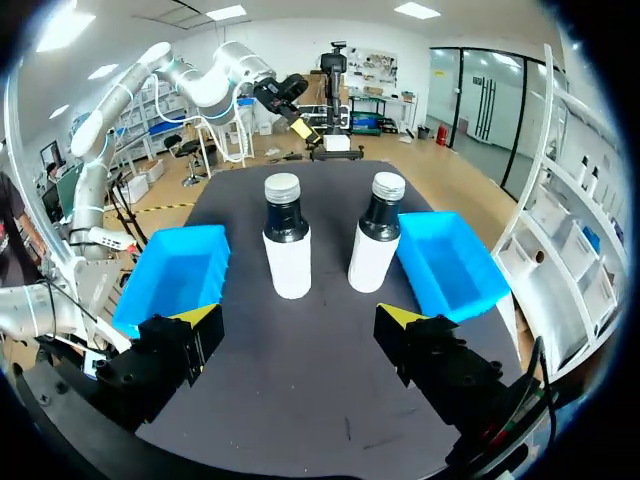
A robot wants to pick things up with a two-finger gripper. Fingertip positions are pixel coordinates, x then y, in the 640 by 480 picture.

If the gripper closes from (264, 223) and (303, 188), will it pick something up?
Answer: Yes

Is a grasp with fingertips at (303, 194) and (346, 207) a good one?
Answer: No

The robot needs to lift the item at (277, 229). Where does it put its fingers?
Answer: [[258, 208], [309, 203]]

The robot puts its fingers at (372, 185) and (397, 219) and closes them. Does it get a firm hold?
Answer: Yes

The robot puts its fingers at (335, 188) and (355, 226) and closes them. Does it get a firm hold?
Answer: No

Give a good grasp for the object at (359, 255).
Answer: [[361, 196], [408, 209]]

